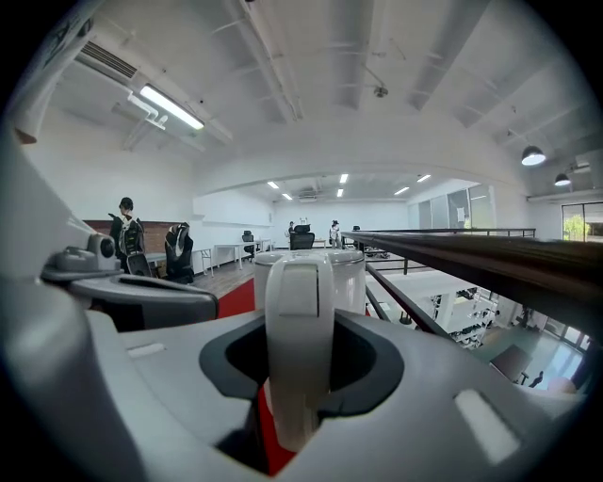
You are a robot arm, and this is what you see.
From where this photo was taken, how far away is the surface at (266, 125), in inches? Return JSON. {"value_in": 92.1}
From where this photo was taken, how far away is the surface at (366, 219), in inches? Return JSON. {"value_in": 202.0}
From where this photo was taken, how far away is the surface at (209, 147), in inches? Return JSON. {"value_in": 102.5}
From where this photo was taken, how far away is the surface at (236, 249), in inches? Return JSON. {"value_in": 182.2}
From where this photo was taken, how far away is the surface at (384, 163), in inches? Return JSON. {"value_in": 82.0}
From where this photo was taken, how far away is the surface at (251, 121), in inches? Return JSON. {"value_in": 85.5}
